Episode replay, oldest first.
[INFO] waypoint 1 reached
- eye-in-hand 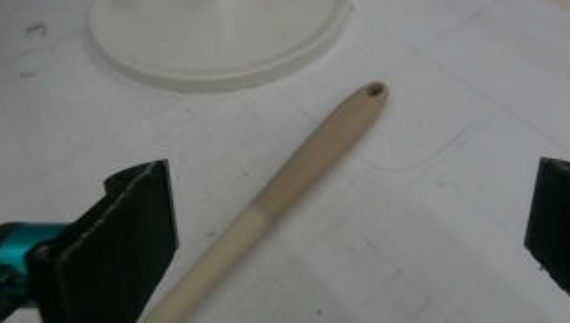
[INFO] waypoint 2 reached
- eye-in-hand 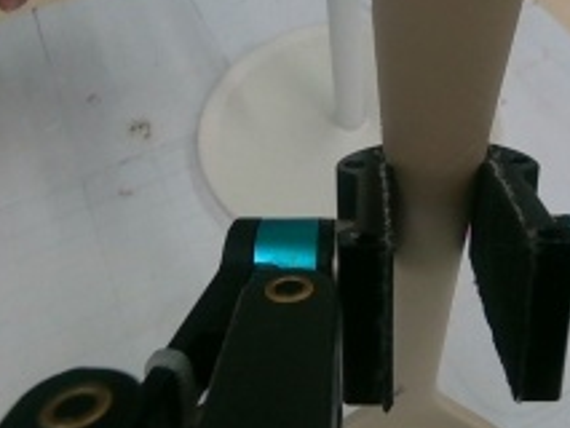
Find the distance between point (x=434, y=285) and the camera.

Approx. 11.9 cm

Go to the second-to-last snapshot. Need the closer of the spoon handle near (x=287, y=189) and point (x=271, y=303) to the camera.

Point (x=271, y=303)

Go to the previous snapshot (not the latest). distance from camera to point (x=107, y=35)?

Approx. 30.1 cm

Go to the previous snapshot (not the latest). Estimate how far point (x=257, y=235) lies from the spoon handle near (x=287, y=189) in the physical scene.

Approx. 2.9 cm

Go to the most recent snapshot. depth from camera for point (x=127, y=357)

Approx. 33.9 cm

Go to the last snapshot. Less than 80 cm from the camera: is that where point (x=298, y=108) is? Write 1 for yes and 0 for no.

1

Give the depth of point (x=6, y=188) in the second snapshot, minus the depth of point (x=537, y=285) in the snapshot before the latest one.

23.7 cm

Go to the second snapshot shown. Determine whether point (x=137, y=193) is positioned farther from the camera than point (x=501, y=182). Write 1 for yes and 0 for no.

1

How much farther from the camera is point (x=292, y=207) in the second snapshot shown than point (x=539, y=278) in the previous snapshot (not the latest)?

18.3 cm

